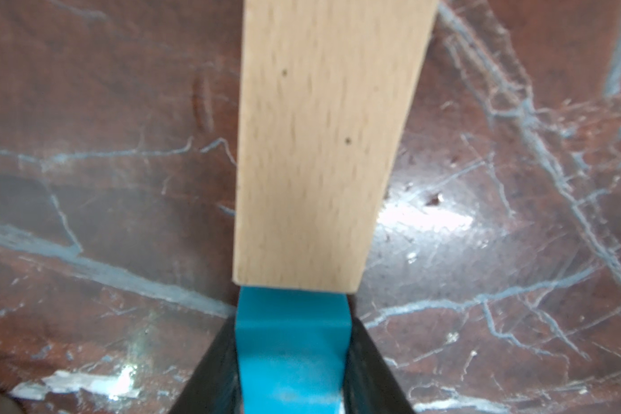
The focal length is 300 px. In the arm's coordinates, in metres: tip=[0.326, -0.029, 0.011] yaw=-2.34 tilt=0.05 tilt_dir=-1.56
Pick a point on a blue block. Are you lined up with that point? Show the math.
Blue block: pixel (291, 310)
Spot straight below the gripper: (293, 334)
Gap right in the image: about -0.001 m
Gap up in the image: about 0.020 m
Image right, in the arm's axes = (cos(yaw), sin(yaw)) = (cos(-2.34), sin(-2.34)) = (-0.696, -0.718)
Image up, in the arm's axes = (-sin(yaw), cos(yaw)) = (0.718, -0.696)
Move = gap right * image right + gap up * image up = -0.001 * (-0.696, -0.718) + 0.020 * (0.718, -0.696) = (0.015, -0.013) m
New position = tip + move = (0.326, -0.029) + (0.015, -0.013) = (0.341, -0.042) m
Distance to move = sqrt(0.015^2 + (-0.013)^2) = 0.01985 m
Lined up (within 0.02 m)? 0.01985 < 0.02, so yes
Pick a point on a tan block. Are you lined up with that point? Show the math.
Tan block: pixel (325, 129)
Spot straight below the gripper: (293, 334)
Gap right in the image: about 0.005 m
Gap up in the image: about 0.069 m
Image right, in the arm's axes = (cos(yaw), sin(yaw)) = (cos(-2.34), sin(-2.34)) = (-0.696, -0.718)
Image up, in the arm's axes = (-sin(yaw), cos(yaw)) = (0.718, -0.696)
Move = gap right * image right + gap up * image up = 0.005 * (-0.696, -0.718) + 0.069 * (0.718, -0.696) = (0.046, -0.052) m
New position = tip + move = (0.326, -0.029) + (0.046, -0.052) = (0.372, -0.081) m
Distance to move = sqrt(0.046^2 + (-0.052)^2) = 0.069 m
Lined up (within 0.02 m)? 0.069 >= 0.02, so no
